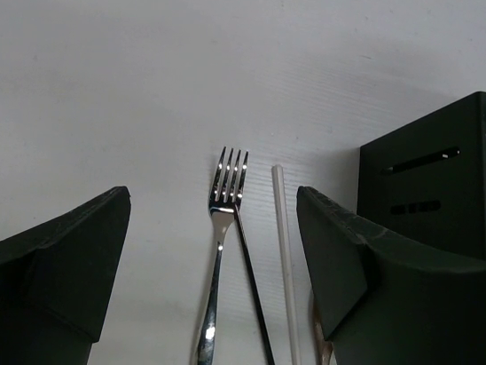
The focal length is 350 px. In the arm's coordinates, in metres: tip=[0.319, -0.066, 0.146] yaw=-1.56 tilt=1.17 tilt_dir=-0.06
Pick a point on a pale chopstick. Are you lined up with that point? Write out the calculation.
Pale chopstick: pixel (283, 242)
Spot straight below the gripper: (190, 223)
Error right in the image ≈ 0.076 m
Error up in the image ≈ -0.015 m
Image right, in the arm's axes = (cos(yaw), sin(yaw)) = (cos(-1.56), sin(-1.56)) = (0.011, -1.000)
Image up, in the arm's axes = (-sin(yaw), cos(yaw)) = (1.000, 0.011)
Move = error right · image right + error up · image up = 0.076 · (0.011, -1.000) + (-0.015) · (1.000, 0.011) = (-0.014, -0.076) m
Goal = tip + move = (0.319, -0.066) + (-0.014, -0.076) = (0.305, -0.142) m
Length of the move = √((-0.014)² + (-0.076)²) = 0.077 m
Lined up (within 0.02 m)? 0.077 ≥ 0.02, so no
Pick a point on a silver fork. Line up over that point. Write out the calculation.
Silver fork: pixel (223, 206)
Spot straight below the gripper: (190, 223)
Error right in the image ≈ 0.027 m
Error up in the image ≈ 0.014 m
Image right, in the arm's axes = (cos(yaw), sin(yaw)) = (cos(-1.56), sin(-1.56)) = (0.011, -1.000)
Image up, in the arm's axes = (-sin(yaw), cos(yaw)) = (1.000, 0.011)
Move = error right · image right + error up · image up = 0.027 · (0.011, -1.000) + 0.014 · (1.000, 0.011) = (0.014, -0.027) m
Goal = tip + move = (0.319, -0.066) + (0.014, -0.027) = (0.333, -0.093) m
Length of the move = √(0.014² + (-0.027)²) = 0.030 m
Lined up before the move (within 0.02 m)? 0.030 ≥ 0.02, so no
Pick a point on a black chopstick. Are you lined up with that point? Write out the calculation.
Black chopstick: pixel (254, 295)
Spot straight below the gripper: (190, 223)
Error right in the image ≈ 0.051 m
Error up in the image ≈ -0.056 m
Image right, in the arm's axes = (cos(yaw), sin(yaw)) = (cos(-1.56), sin(-1.56)) = (0.011, -1.000)
Image up, in the arm's axes = (-sin(yaw), cos(yaw)) = (1.000, 0.011)
Move = error right · image right + error up · image up = 0.051 · (0.011, -1.000) + (-0.056) · (1.000, 0.011) = (-0.055, -0.052) m
Goal = tip + move = (0.319, -0.066) + (-0.055, -0.052) = (0.264, -0.118) m
Length of the move = √((-0.055)² + (-0.052)²) = 0.076 m
Lined up (within 0.02 m)? 0.076 ≥ 0.02, so no
